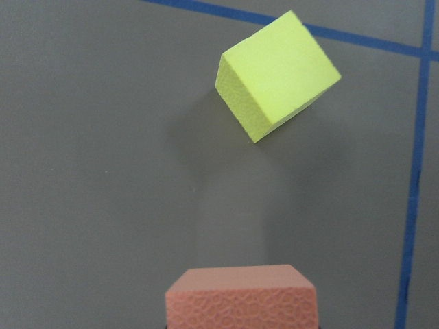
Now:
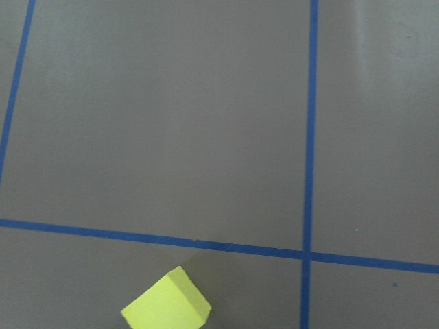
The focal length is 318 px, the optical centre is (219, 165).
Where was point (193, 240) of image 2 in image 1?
hidden
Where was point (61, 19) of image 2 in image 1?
out of view
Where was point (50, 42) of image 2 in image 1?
out of view
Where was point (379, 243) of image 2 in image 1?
out of view
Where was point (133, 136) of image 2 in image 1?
out of view
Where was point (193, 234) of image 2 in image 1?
hidden
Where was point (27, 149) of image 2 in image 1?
out of view
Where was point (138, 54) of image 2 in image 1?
out of view
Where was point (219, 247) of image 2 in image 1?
hidden
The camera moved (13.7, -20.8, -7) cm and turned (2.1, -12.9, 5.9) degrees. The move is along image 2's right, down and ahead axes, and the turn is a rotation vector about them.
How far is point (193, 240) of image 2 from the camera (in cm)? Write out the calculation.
In image 1: hidden, so can't triangulate
Estimated depth: about 38.9 cm
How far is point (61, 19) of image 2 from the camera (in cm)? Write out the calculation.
In image 1: out of view, so can't triangulate
Estimated depth: about 44.8 cm
